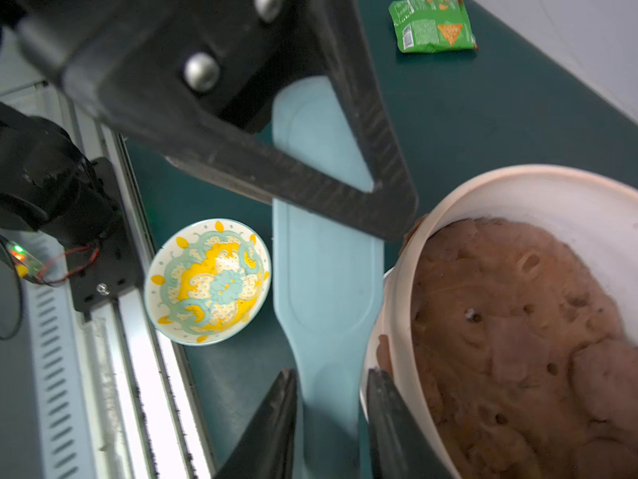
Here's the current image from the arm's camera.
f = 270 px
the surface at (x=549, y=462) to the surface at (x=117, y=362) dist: 0.39 metres
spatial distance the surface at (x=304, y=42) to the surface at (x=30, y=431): 0.42 metres
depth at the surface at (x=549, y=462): 0.17 metres
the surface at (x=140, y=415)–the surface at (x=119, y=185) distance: 0.28 metres
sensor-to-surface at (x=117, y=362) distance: 0.30 metres
